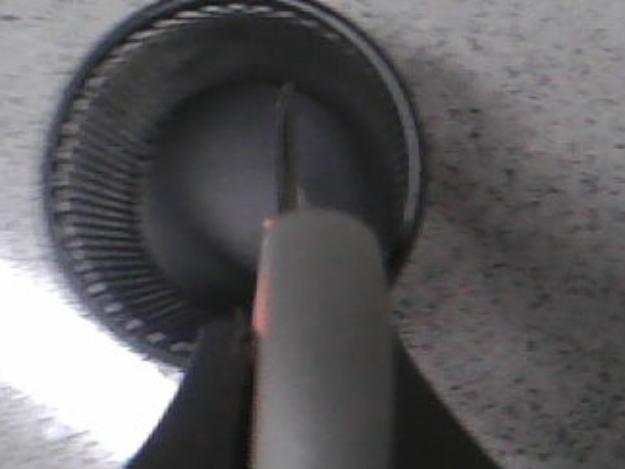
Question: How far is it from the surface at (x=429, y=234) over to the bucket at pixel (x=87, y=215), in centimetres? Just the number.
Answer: 12.2

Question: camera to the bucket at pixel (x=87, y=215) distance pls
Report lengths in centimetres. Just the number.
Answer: 24.0

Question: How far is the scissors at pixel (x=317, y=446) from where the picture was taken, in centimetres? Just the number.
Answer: 7.3

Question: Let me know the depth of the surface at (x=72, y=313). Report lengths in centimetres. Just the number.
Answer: 31.1

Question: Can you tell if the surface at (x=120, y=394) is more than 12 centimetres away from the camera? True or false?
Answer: true

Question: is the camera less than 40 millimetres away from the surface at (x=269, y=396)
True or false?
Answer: false

